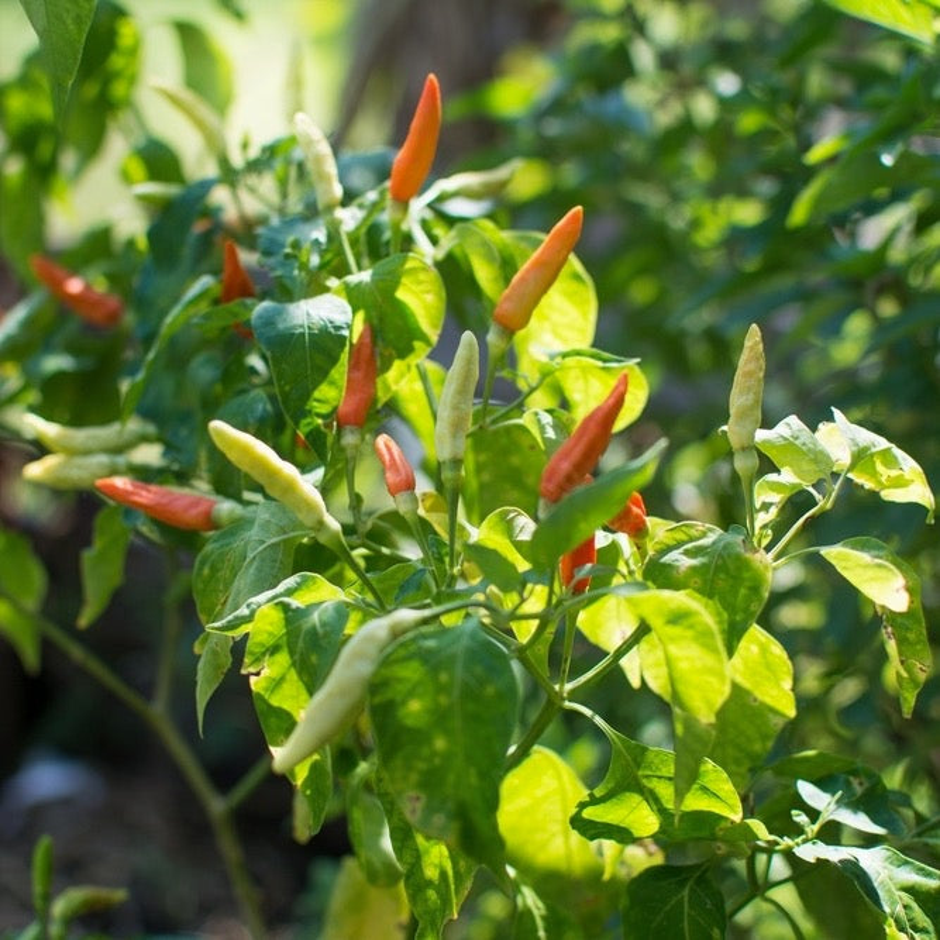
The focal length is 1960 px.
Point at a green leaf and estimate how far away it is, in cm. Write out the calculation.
Pixel: (446, 732)
Edges: (434, 630), (460, 850)
Size in pixels = sqrt((460 - 434)^2 + (850 - 630)^2) = 222 px
True size ≈ 4.6 cm
Distance = focal length * true size / size in pixels = 1960 * 4.6 / 222 = 40.6 cm
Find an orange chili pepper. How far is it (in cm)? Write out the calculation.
Pixel: (164, 503)
Edges: (95, 482), (220, 520)
Size in pixels = sqrt((220 - 95)^2 + (520 - 482)^2) = 131 px
True size ≈ 3.4 cm
Distance = focal length * true size / size in pixels = 1960 * 3.4 / 131 = 50.9 cm
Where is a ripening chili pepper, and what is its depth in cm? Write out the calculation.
Pixel: (343, 688)
Edges: (278, 772), (405, 608)
Size in pixels = sqrt((405 - 278)^2 + (772 - 608)^2) = 207 px
True size ≈ 4.3 cm
Distance = focal length * true size / size in pixels = 1960 * 4.3 / 207 = 40.7 cm
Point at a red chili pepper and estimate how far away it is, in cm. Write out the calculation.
Pixel: (582, 446)
Edges: (546, 499), (626, 374)
Size in pixels = sqrt((626 - 546)^2 + (499 - 374)^2) = 148 px
True size ≈ 3.5 cm
Distance = focal length * true size / size in pixels = 1960 * 3.5 / 148 = 46.4 cm
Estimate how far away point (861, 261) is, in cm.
65.6
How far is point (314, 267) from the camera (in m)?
0.529
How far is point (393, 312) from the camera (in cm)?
50.2
